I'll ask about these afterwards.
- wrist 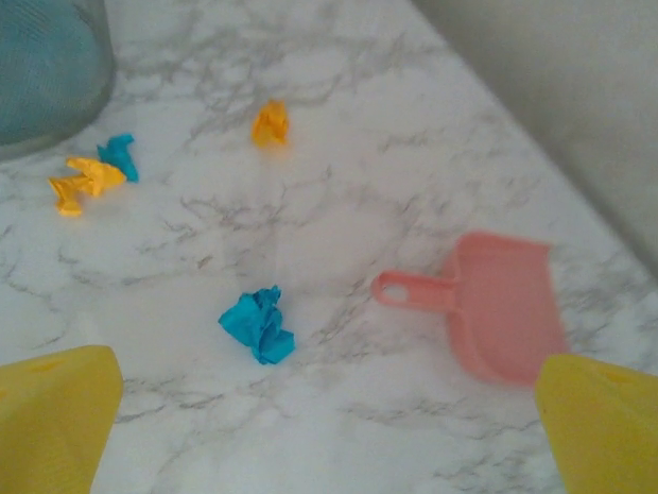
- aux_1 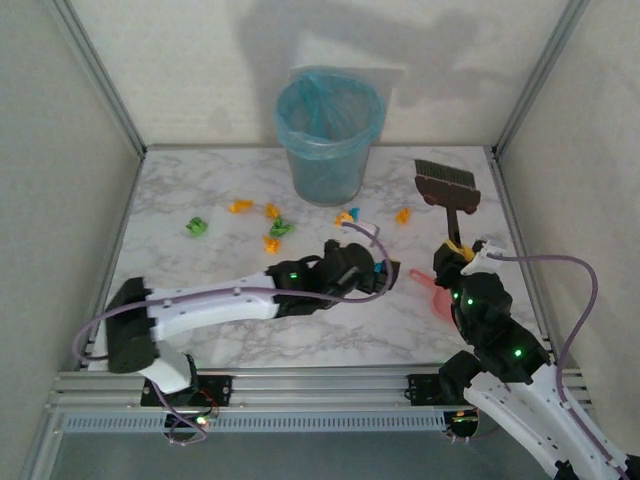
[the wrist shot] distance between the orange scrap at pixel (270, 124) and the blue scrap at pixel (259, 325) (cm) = 19.9
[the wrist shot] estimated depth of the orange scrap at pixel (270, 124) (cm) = 39.9
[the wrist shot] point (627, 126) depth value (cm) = 47.3
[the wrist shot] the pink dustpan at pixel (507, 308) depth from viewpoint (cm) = 38.4
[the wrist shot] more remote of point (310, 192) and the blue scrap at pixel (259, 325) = point (310, 192)
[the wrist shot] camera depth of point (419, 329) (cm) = 35.6
